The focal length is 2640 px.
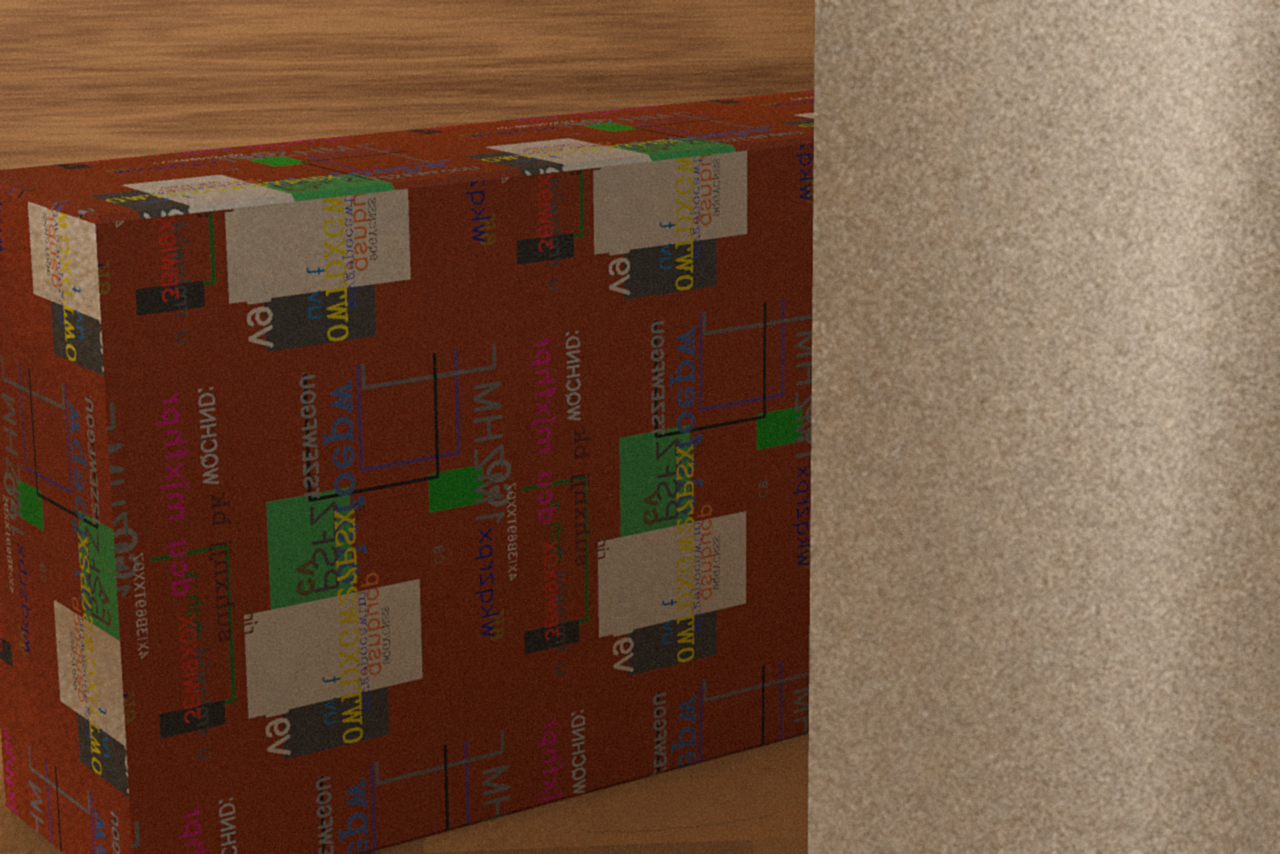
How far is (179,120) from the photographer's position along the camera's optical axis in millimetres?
631

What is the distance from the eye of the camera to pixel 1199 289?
153mm

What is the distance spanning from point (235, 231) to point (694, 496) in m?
0.079

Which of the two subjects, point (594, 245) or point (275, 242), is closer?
point (275, 242)

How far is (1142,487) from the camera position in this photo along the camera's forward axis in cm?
15.9

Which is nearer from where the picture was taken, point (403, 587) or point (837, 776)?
point (837, 776)

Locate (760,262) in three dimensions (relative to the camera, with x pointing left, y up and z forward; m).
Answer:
(-0.016, 0.022, 0.354)

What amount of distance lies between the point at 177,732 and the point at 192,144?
337 mm

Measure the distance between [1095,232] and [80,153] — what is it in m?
0.502

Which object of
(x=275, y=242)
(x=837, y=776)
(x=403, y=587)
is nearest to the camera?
(x=837, y=776)

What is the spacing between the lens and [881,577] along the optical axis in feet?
0.585

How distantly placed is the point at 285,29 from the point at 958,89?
0.481m

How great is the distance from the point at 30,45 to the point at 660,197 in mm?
323

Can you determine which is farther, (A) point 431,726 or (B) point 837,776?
(A) point 431,726

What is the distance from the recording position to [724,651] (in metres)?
0.364

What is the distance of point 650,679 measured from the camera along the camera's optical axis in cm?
35.8

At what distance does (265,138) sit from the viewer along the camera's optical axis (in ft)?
2.082

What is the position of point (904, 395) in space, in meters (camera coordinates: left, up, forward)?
(-0.017, 0.002, 0.174)

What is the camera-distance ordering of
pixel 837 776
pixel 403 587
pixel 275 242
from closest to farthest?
pixel 837 776 < pixel 275 242 < pixel 403 587

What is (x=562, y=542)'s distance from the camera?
13.56 inches

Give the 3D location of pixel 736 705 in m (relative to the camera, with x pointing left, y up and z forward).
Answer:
(-0.013, -0.039, 0.367)

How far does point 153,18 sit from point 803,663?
1.035ft

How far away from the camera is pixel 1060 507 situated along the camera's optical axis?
165 mm
